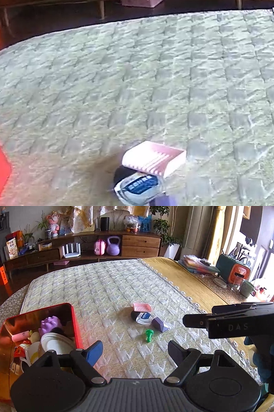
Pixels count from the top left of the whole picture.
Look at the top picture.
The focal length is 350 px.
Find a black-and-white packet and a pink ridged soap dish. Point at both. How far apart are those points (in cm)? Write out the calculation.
Black-and-white packet: at (138, 187), depth: about 27.9 cm
Pink ridged soap dish: at (154, 159), depth: about 30.2 cm
Gap in the image plane: about 2.4 cm
Depth gap = 30.2 - 27.9 = 2.3 cm
Total distance = sqrt(gap in the image plane^2 + depth gap^2) = sqrt(2.4^2 + 2.3^2) = 3.3 cm
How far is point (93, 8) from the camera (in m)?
2.046
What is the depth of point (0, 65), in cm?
52.4
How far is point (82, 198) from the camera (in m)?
0.299
